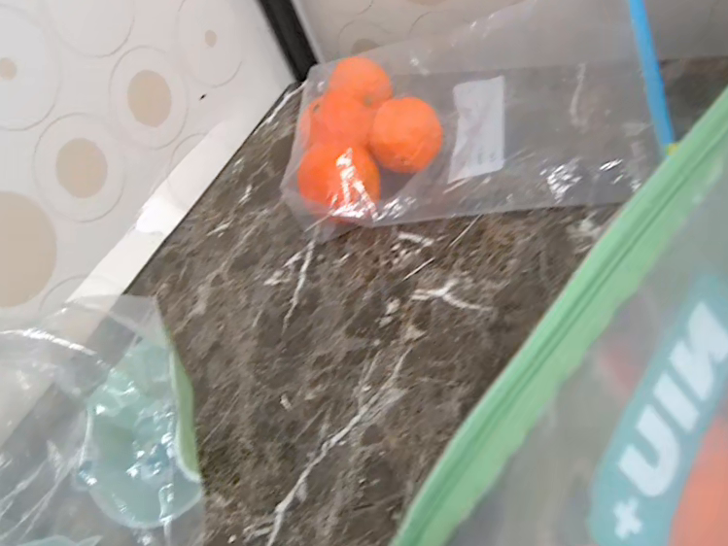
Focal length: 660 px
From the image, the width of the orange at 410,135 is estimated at 2.6 in.
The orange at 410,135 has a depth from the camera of 23.2 in.
